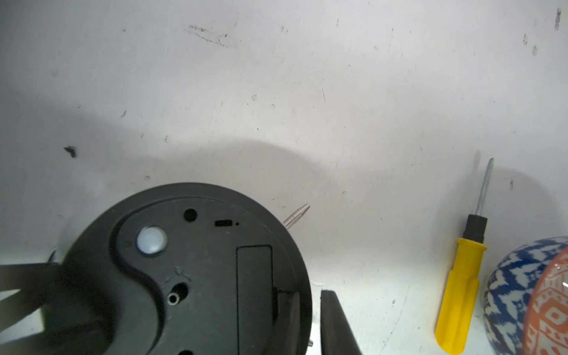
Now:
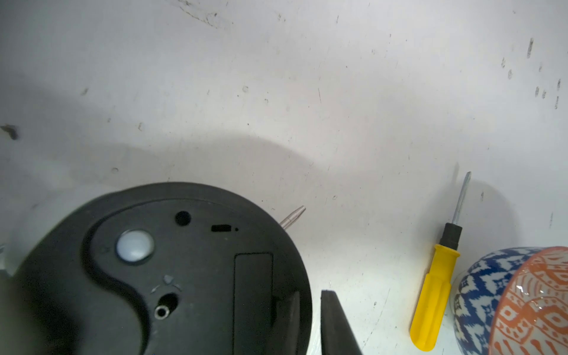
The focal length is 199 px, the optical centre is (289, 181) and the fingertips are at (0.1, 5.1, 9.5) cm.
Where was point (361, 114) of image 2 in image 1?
[366, 111]
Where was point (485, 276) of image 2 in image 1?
[515, 269]
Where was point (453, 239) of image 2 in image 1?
[478, 231]
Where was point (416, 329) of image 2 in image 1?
[441, 330]
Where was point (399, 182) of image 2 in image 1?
[412, 176]
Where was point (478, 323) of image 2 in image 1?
[510, 321]
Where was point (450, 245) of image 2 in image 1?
[475, 238]
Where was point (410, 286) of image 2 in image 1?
[433, 283]
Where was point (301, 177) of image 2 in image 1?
[309, 175]
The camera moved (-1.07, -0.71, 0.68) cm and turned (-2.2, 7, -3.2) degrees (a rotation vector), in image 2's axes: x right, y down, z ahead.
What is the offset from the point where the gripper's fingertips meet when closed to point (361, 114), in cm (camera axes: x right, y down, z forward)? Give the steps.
Same point in image 1: (366, 111)
Lens distortion: small
Without the rotation = (366, 111) rotated by (2.2, -7, 3.2) degrees = (344, 109)
Parallax in x = 344 - 361 = -17 px
Pixels from centre = 344 - 289 = 55 px
Depth = (focal length * move right - pixels from centre * move ahead) / parallax = (199 * (-1.07) - 55 * 0.68) / (-17) = (-212.93 - 37.4) / (-17) = -250.33 / (-17) = 14.7 cm
Right of the camera: about 5.3 cm
Down from the camera: about -4.6 cm
From the fingertips = (right, down, depth) - fingertips = (5.3, -4.6, 14.7) - (0.1, 5.1, 9.5) = (5.2, -9.7, 5.2) cm
Would closing now pinch that exact spot? no
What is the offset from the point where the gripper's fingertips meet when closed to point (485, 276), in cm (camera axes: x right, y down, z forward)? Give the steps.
Same point in image 1: (515, 269)
Lens distortion: small
Without the rotation = (515, 269) rotated by (2.2, -7, 3.2) degrees = (459, 261)
Parallax in x = 459 - 485 = -26 px
Pixels from centre = 459 - 289 = 170 px
Depth = (focal length * move right - pixels from centre * move ahead) / parallax = (199 * (-1.07) - 170 * 0.68) / (-26) = (-212.93 - 115.6) / (-26) = -328.53 / (-26) = 12.6 cm
Right of the camera: about 12.4 cm
Down from the camera: about 5.6 cm
From the fingertips = (right, down, depth) - fingertips = (12.4, 5.6, 12.6) - (0.1, 5.1, 9.5) = (12.3, 0.5, 3.1) cm
Would closing now pinch that exact spot? no
